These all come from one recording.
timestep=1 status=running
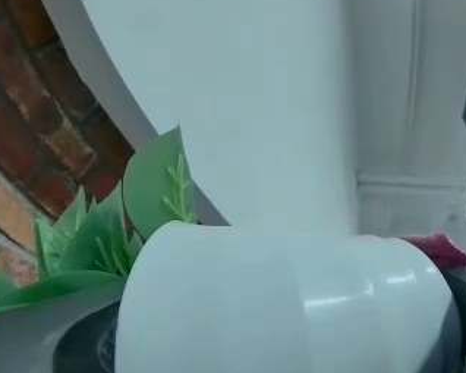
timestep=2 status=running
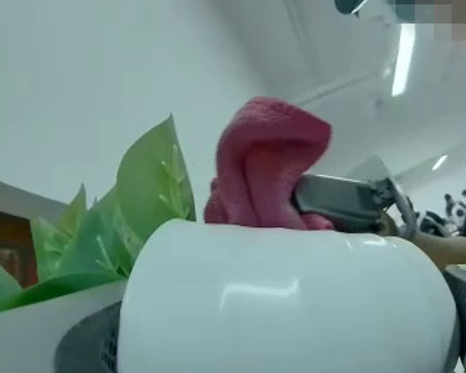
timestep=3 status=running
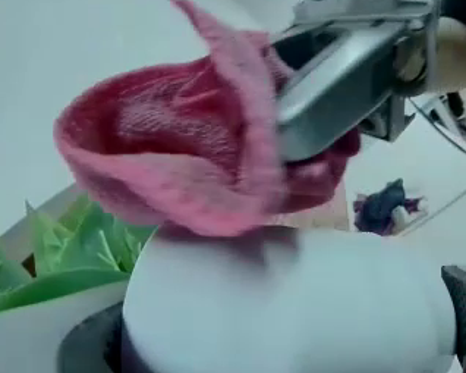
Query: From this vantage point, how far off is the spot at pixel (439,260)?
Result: That's 418 millimeters.
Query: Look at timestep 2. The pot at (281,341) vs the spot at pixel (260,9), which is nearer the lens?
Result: The pot at (281,341).
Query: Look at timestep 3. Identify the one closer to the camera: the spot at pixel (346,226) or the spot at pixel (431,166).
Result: That's the spot at pixel (431,166).
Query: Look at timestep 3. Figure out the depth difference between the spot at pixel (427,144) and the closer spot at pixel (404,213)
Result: The spot at pixel (427,144) sits 104 millimeters further back.
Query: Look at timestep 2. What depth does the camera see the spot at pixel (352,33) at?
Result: 1650 millimeters or so.
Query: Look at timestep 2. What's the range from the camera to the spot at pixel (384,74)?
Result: Approximately 1794 millimeters.
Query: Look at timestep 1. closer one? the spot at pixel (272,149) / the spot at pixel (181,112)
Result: The spot at pixel (181,112) is in front.
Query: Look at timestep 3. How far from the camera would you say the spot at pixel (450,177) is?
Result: That's 506 millimeters.
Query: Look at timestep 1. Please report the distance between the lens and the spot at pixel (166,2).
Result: I'd estimate 240 millimeters.
